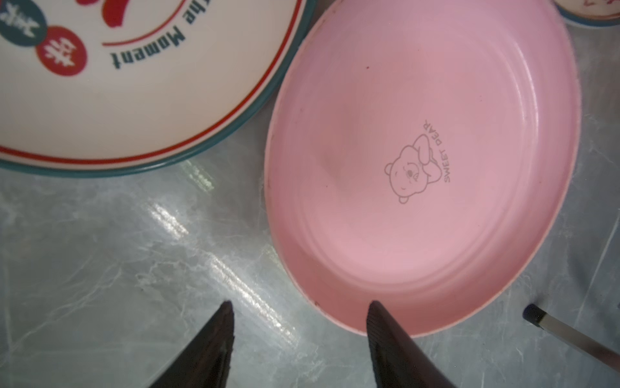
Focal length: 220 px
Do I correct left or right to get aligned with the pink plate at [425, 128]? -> right
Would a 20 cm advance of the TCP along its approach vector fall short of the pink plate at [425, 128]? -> Nope.
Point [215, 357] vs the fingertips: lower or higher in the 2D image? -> Lower.
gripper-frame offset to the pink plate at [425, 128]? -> Right: 8.3 cm, up: 5.7 cm, forward: 8.4 cm.
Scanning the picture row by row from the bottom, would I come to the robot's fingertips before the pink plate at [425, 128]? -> Yep.
